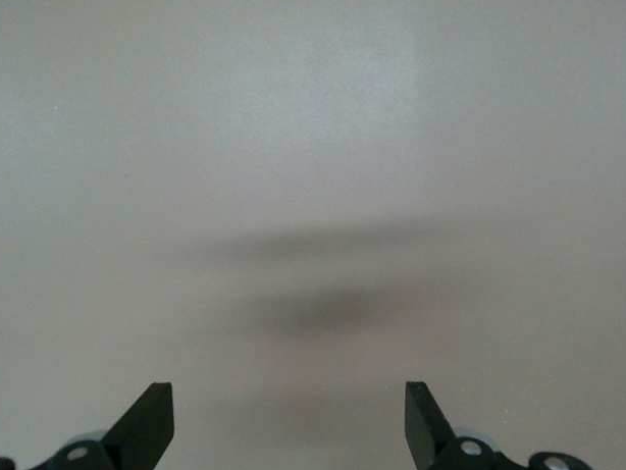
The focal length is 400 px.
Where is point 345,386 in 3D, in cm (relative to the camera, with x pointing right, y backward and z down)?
(3.8, -46.8, 18.1)

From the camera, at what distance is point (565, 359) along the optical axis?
1.471 feet

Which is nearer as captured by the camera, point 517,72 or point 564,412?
point 517,72

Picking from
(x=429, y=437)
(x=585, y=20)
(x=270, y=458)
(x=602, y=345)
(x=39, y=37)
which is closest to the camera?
(x=429, y=437)

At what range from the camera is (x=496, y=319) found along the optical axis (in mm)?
444

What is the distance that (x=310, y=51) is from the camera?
1.323 feet

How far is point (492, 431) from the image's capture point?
0.47 meters

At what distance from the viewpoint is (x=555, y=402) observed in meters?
0.46

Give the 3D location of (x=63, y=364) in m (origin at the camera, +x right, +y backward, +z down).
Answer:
(-0.306, -0.480, 0.159)

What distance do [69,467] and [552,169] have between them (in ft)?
1.51

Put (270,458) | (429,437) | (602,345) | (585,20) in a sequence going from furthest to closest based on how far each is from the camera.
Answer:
(270,458) → (602,345) → (585,20) → (429,437)

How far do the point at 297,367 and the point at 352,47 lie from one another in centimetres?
35.8

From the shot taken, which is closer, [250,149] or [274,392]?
[250,149]

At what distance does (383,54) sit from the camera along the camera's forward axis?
40.0cm

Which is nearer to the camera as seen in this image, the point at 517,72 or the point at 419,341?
the point at 517,72

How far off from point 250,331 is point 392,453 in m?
0.23

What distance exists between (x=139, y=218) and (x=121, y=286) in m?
0.09

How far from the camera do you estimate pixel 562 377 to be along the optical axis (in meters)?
0.45

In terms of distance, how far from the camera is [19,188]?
0.44 m

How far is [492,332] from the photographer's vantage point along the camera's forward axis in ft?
1.47

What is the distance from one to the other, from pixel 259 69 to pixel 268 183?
11.6 centimetres

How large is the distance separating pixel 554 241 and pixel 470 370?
17.4 centimetres

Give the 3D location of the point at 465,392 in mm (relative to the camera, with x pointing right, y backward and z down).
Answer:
(180, -461, 186)
